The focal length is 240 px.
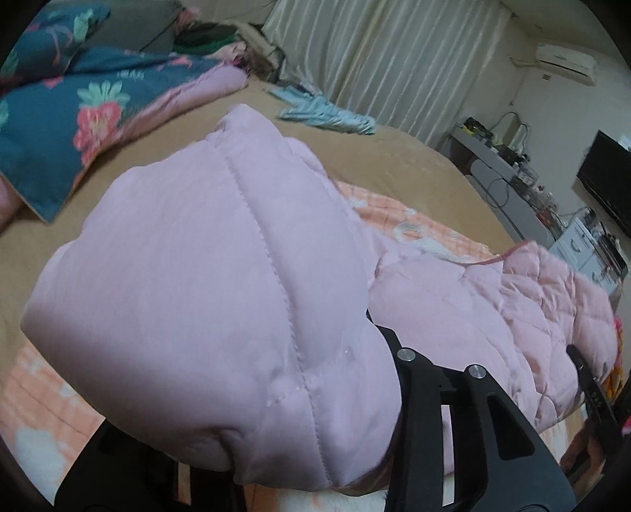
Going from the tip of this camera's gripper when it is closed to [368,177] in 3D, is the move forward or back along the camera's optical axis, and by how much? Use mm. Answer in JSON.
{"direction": "forward", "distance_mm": 501}

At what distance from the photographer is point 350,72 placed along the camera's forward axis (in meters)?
1.911

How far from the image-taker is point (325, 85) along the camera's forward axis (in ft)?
6.635

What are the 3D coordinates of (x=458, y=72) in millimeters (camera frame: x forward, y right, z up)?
(1706, 1515, 1891)

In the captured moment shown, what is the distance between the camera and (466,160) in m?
2.152

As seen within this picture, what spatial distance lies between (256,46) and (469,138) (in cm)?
219.6

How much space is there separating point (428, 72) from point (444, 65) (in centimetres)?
22.4

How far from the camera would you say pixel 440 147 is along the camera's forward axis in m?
2.368

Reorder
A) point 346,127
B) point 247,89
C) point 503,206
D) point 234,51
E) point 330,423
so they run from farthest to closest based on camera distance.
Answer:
point 503,206
point 234,51
point 247,89
point 346,127
point 330,423

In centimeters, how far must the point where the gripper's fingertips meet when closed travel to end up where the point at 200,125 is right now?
67.7

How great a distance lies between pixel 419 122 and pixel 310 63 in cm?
131.4

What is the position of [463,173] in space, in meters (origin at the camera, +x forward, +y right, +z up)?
(2.122, 1.556, 0.822)

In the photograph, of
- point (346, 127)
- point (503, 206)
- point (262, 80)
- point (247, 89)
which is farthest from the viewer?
point (262, 80)

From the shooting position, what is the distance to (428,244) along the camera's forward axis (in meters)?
0.482

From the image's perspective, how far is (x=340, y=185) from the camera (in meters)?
0.534

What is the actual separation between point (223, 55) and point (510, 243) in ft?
6.355

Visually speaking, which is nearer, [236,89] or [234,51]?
[236,89]

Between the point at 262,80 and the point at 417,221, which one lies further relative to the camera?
the point at 262,80

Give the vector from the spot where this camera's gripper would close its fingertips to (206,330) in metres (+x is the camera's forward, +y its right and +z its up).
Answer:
(-0.080, -0.025, 0.016)

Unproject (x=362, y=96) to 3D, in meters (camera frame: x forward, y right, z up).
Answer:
(2.103, 0.483, 1.589)

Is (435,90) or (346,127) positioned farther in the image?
(435,90)

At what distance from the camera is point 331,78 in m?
1.965

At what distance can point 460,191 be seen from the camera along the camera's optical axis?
92.6 cm

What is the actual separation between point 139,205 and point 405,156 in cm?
108.6

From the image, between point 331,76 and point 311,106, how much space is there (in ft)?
5.173

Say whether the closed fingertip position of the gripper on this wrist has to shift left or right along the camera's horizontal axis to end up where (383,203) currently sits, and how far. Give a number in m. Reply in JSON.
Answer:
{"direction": "right", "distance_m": 0.152}

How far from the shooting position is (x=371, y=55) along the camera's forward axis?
5.773 feet
